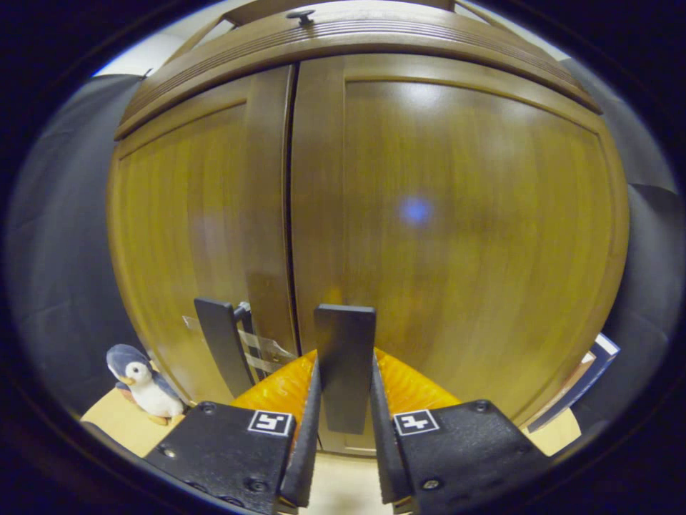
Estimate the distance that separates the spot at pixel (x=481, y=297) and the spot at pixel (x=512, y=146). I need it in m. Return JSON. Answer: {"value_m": 0.102}
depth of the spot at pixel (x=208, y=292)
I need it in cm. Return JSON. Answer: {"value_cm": 15.3}
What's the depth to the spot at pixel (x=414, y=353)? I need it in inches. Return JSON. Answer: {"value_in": 5.2}
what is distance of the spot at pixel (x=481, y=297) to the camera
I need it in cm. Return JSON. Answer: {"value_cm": 11.3}
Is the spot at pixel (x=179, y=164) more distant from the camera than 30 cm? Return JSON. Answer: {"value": false}
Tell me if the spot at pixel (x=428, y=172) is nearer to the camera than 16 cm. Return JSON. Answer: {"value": true}
